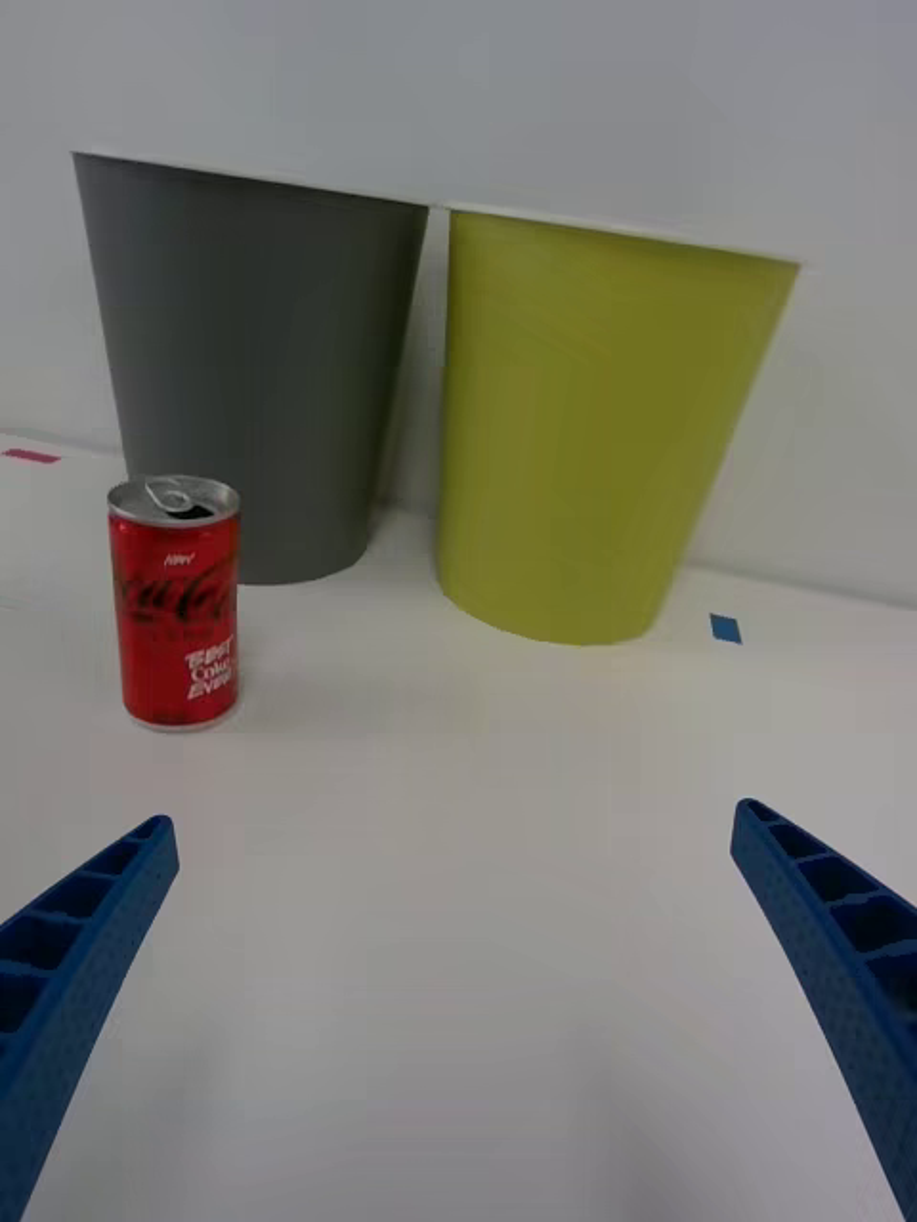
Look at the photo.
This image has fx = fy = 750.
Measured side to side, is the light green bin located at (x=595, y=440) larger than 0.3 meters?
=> no
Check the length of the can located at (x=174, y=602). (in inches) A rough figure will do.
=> 4 inches
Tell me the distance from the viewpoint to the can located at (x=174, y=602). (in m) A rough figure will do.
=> 0.31 meters
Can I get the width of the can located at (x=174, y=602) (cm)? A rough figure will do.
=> 5 centimeters
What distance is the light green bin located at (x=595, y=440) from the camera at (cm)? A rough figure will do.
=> 40 centimeters
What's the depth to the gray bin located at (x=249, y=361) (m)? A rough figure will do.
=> 0.40 meters
